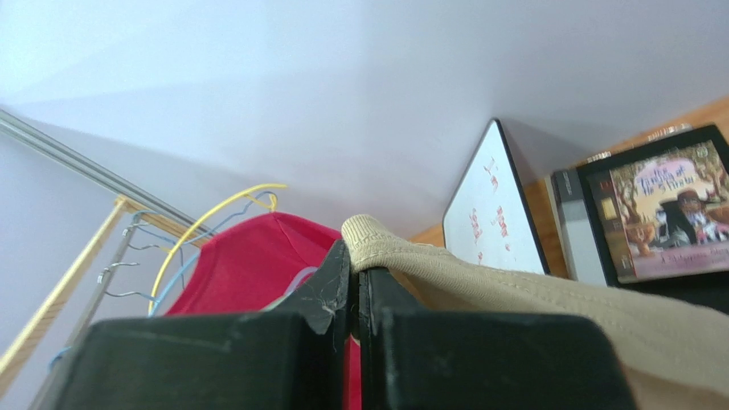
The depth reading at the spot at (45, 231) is 81 centimeters.
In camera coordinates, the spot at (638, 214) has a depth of 55 centimeters.
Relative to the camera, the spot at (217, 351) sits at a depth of 3 centimeters.
